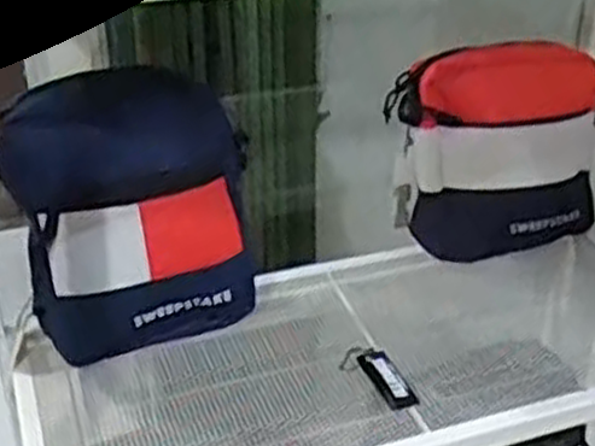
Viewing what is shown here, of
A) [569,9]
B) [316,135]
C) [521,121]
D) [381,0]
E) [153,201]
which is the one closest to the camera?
[153,201]

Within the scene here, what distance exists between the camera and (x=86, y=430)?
0.901 metres

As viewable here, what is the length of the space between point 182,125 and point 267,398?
0.949 ft

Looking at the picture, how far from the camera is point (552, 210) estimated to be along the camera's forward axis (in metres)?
0.817

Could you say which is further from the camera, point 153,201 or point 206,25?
point 206,25

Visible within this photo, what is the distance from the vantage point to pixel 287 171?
4.131 ft

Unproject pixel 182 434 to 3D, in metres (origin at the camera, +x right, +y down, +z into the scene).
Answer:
(-0.111, 0.206, 0.914)

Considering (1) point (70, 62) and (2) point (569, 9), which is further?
(2) point (569, 9)

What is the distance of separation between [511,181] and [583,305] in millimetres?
237

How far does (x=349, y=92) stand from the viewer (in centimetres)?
123.9

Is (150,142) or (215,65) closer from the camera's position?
(150,142)

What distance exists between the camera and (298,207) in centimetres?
128.5

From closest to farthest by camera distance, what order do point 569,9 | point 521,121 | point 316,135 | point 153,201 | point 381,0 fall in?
point 153,201, point 521,121, point 569,9, point 381,0, point 316,135

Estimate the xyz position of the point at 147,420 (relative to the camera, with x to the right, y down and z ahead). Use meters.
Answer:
(-0.147, 0.194, 0.925)

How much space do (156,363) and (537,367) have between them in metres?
0.375

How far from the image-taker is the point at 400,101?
807mm

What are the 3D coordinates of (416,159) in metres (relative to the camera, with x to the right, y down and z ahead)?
(0.105, -0.056, 0.825)

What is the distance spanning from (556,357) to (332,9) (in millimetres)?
527

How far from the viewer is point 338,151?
4.230 feet

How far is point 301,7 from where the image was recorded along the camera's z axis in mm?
1157

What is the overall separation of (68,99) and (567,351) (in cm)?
55.7

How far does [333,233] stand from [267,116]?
0.228m

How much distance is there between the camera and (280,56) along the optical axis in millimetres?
1185
